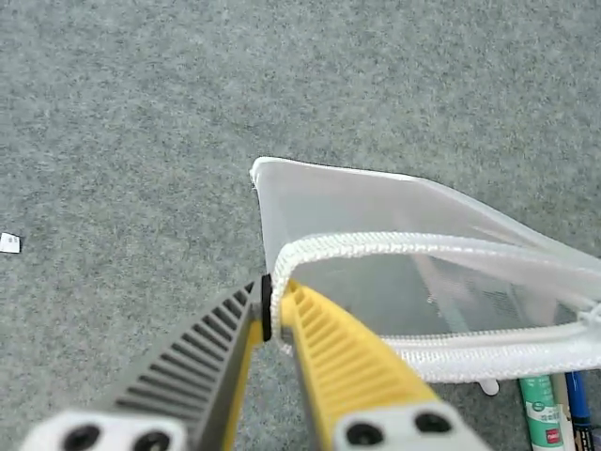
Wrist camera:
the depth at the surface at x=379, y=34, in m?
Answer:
Maybe 0.349 meters.
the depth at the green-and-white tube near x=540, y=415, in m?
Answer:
Maybe 0.299 meters.
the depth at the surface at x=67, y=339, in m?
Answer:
Maybe 0.289 meters.
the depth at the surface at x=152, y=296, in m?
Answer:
Maybe 0.299 meters.
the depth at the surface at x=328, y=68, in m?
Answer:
Maybe 0.340 meters.
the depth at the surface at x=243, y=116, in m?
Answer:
Maybe 0.327 meters.
